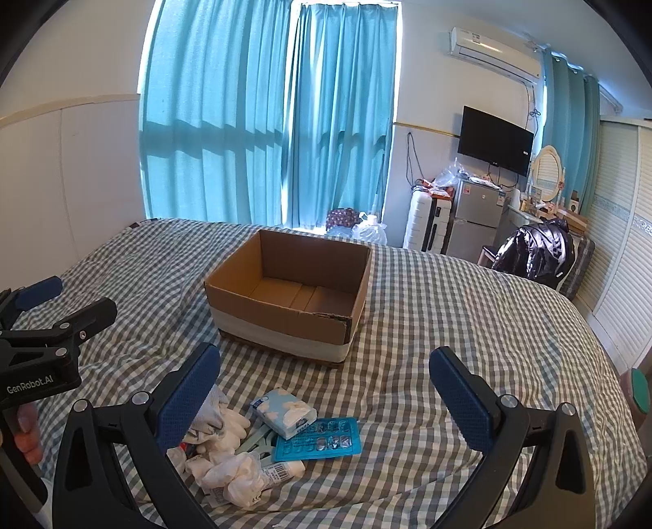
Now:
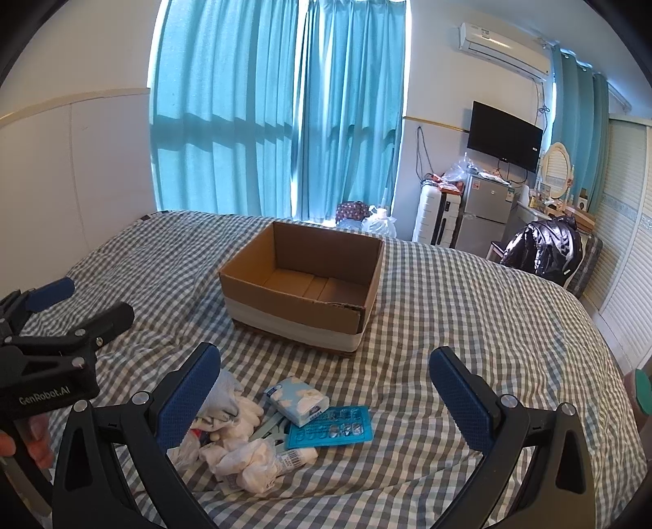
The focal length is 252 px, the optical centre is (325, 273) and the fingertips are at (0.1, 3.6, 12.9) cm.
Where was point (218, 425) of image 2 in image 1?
[203, 437]
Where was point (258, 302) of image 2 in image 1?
[244, 313]
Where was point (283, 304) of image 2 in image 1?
[268, 315]
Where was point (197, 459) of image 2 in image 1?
[183, 471]
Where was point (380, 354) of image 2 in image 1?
[369, 364]
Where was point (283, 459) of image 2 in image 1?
[270, 472]
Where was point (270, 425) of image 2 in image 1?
[257, 438]
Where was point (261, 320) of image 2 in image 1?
[247, 331]
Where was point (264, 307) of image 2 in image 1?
[250, 317]
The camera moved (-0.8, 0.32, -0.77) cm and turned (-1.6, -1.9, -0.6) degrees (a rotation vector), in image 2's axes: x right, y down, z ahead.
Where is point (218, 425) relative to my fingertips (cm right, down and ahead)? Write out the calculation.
In image 1: (203, 437)
Lens distortion: too large to triangulate
Depth by eye ~ 21.1 cm
Right of the camera ~ -11.2 cm
Down from the camera ~ 15.9 cm
From the fingertips = (right, down, depth) - fingertips = (-11.2, 15.9, 21.1) - (0.1, 3.6, 12.9) = (-11.3, 12.3, 8.2) cm
Between the fingers? no
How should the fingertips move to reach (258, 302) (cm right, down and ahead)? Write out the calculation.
In image 1: (244, 313)
Lens distortion: small
With the camera's turn undone = (244, 313) rotated by (1.6, 1.9, 0.6) degrees = (253, 305)
Shift in x = 253 - 258 = -5 px, too small to triangulate
Depth by eye ~ 33.8 cm
Right of the camera ~ -9.2 cm
Down from the camera ~ 4.0 cm
From the fingertips = (right, down, depth) - fingertips = (-9.2, 4.0, 33.8) - (0.1, 3.6, 12.9) = (-9.3, 0.4, 20.9) cm
Between the fingers? no
